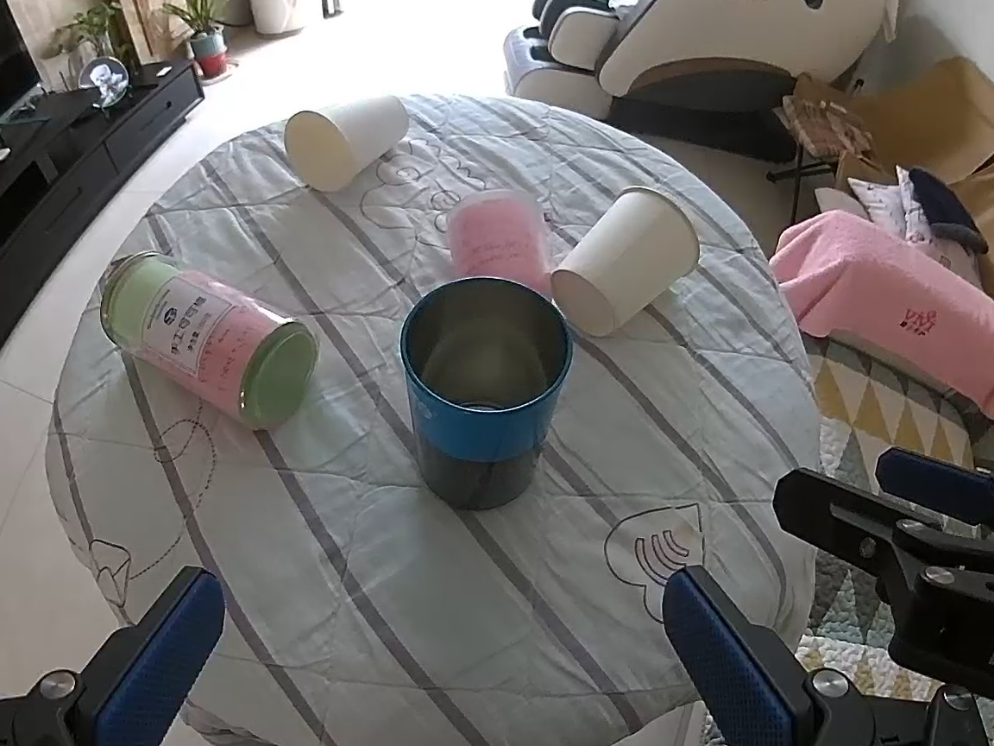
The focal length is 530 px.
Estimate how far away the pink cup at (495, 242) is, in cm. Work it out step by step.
Actual span ≈ 6.0 cm
Opposite edges: (448, 242), (547, 242)
Span in pixels = 547 - 448 = 99 px
Distance from the camera = focal length * actual span / span in pixels = 530 * 6.0 / 99 = 32.1 cm
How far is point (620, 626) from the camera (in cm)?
24.5
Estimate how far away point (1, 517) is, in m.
0.97
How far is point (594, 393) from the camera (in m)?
0.31
